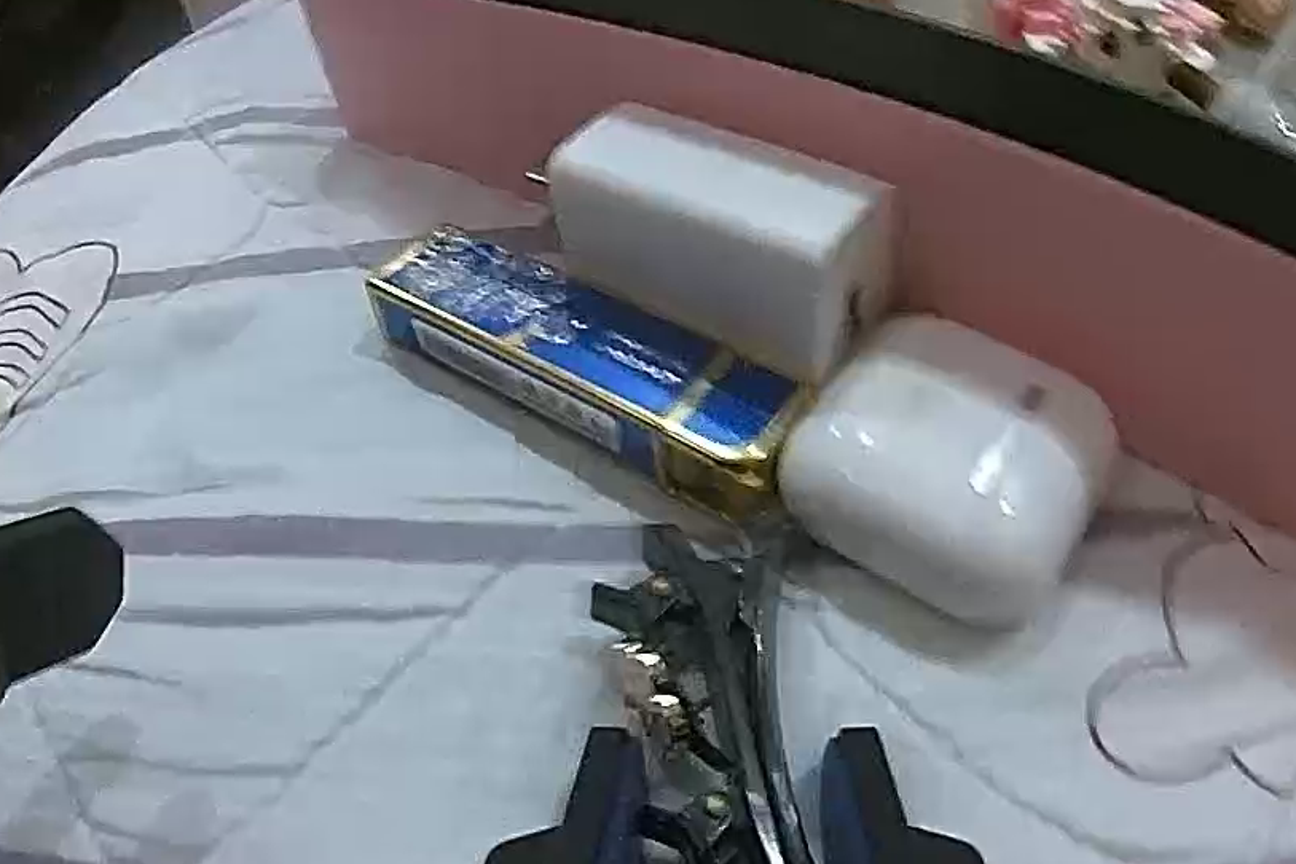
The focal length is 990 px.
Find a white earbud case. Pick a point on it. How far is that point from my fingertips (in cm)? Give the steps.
Where the fingertips would meet: at (734, 787), depth ≈ 12.9 cm
White earbud case: at (946, 461), depth ≈ 13.1 cm
Ahead = object depth − fingertip depth = 13.1 − 12.9 = 0.2 cm
Right of the fingertips ≈ 2.9 cm
Down from the fingertips ≈ -4.4 cm
Total distance = √(ahead² + right² + down²) = √(0.2² + 2.9² + (-4.4)²) = 5.3 cm
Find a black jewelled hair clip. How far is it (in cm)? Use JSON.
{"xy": [706, 780], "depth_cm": 12.1}
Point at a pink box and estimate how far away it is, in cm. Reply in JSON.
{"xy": [1065, 238], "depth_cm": 12.6}
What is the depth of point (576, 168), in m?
0.144
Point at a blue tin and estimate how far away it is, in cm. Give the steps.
Location: (587, 357)
Edge pixels: (552, 420), (611, 299)
Apparent size = √((611 − 552)² + (420 − 299)²) = 135 px
Actual size ≈ 2.2 cm
Depth = focal length × actual size / apparent size = 990 × 2.2 / 135 = 16.1 cm
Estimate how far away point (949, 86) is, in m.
0.121
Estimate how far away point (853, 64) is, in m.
0.127
